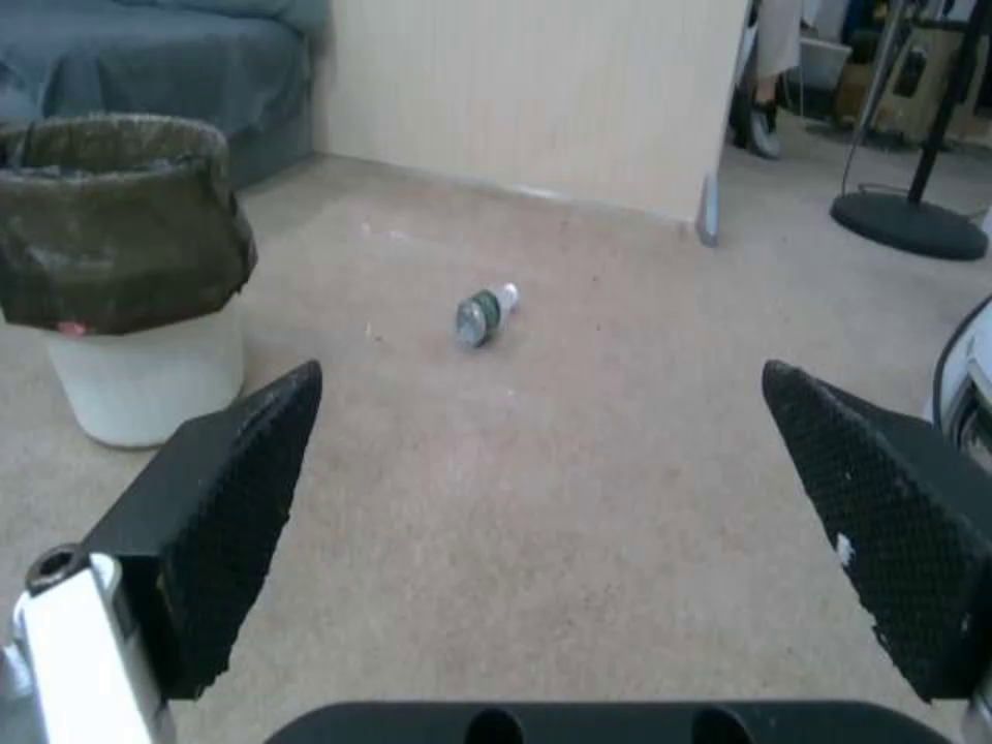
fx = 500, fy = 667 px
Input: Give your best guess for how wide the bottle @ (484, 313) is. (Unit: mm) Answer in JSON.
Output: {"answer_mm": 69}
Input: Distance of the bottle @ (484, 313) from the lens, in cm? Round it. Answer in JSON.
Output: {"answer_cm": 85}
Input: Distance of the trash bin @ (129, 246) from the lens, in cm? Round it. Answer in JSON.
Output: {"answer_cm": 51}
